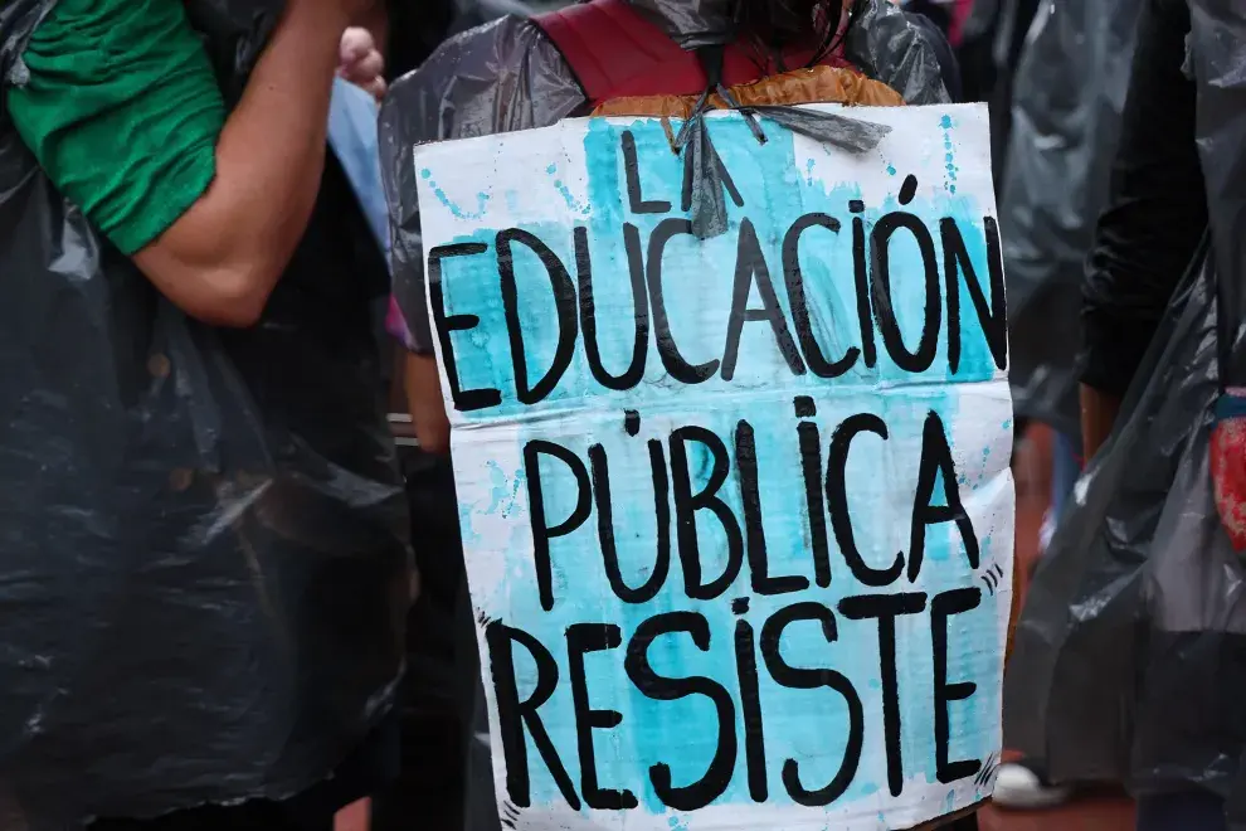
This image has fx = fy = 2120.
The white shoe @ [1027, 788] lies at roughly 3.7 m from the camera.
